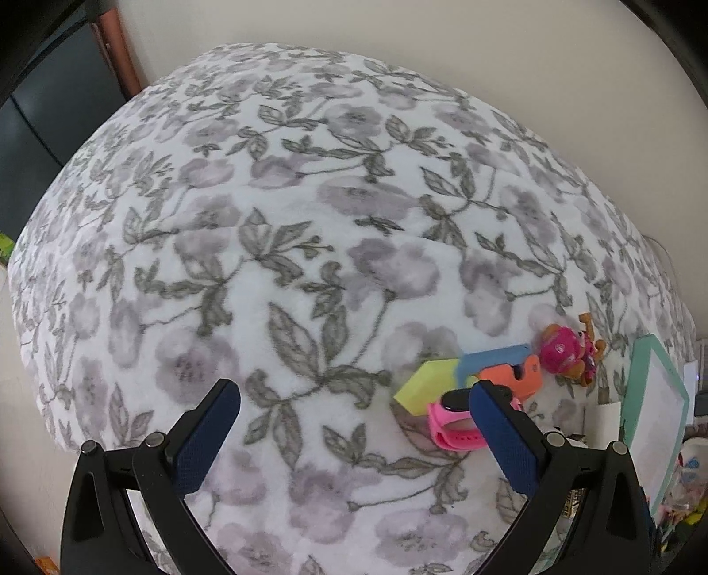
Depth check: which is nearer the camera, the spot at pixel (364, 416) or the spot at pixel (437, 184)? spot at pixel (364, 416)
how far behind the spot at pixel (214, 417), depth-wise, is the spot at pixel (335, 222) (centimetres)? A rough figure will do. 12
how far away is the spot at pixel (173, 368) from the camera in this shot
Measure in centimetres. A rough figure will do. 17
